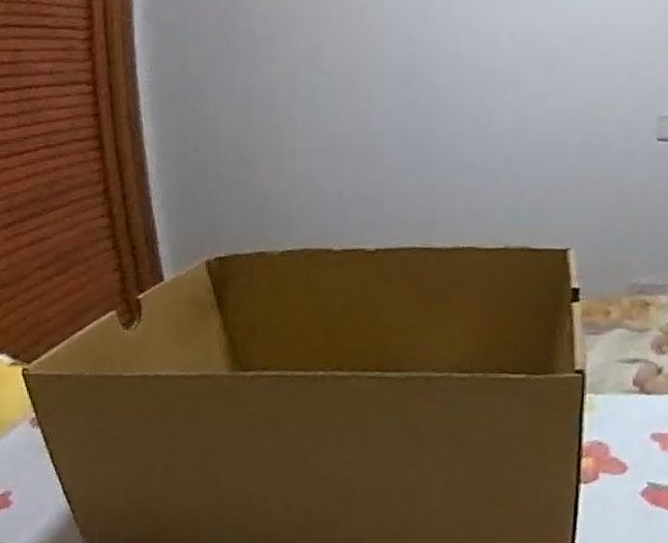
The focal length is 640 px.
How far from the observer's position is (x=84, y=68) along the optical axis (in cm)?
130.1

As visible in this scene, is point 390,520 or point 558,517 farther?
point 390,520

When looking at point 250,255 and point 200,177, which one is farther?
point 200,177

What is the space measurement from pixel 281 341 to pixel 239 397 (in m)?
0.256

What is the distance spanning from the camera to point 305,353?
1.778ft

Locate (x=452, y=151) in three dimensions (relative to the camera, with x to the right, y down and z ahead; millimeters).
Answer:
(397, -427, 2188)

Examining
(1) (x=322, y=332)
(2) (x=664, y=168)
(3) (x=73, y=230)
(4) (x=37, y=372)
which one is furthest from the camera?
(2) (x=664, y=168)

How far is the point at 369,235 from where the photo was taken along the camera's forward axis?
92.53 inches

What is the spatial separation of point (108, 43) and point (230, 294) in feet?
3.510

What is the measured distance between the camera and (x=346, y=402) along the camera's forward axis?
0.274 metres

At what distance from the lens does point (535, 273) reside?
46.5cm

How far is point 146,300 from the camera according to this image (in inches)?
18.32

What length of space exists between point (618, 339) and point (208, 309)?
99.4 cm

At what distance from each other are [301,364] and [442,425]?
11.47 inches

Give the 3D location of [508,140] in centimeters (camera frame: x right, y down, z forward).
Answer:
(57.7, -46.8, 211.9)

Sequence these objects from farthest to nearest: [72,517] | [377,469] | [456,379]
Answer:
[72,517] → [377,469] → [456,379]

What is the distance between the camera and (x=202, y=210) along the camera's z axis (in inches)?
99.05

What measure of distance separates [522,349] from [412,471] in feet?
0.772

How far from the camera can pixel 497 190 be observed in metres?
2.178

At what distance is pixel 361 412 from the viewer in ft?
0.898

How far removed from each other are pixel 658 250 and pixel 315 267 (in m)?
1.917

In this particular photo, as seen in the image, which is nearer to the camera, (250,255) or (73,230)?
(250,255)

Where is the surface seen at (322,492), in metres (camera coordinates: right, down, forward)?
(-0.008, 0.106, 0.295)
